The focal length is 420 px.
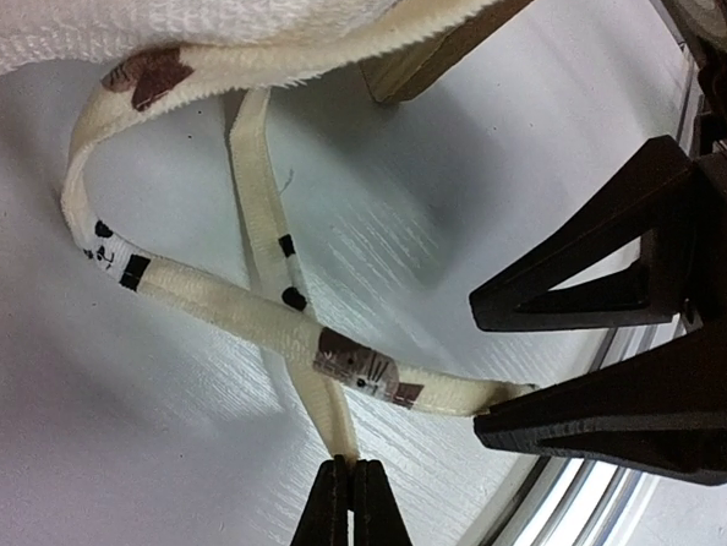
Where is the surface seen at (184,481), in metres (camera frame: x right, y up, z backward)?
(-0.052, -0.061, -0.104)

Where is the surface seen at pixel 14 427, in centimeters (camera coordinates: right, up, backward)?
(-10.1, -4.5, -8.5)

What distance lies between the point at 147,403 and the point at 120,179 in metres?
0.065

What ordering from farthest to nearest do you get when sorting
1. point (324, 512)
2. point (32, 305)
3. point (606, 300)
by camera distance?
point (606, 300) → point (32, 305) → point (324, 512)

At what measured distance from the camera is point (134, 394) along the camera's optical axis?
3.99 inches

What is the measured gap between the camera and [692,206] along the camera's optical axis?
3.55 inches

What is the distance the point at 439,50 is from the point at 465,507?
0.511 feet

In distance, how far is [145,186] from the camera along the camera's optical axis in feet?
0.353

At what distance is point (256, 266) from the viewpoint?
0.389 ft

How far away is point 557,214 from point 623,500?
14.7 cm

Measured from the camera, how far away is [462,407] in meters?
0.099

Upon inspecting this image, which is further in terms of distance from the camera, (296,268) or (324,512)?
(296,268)

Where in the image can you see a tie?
(271, 236)

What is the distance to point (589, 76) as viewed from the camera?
19.4 centimetres

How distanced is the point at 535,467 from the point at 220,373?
0.132m

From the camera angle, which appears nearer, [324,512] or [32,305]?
[324,512]

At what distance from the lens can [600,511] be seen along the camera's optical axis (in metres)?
0.155

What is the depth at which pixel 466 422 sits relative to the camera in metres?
0.142
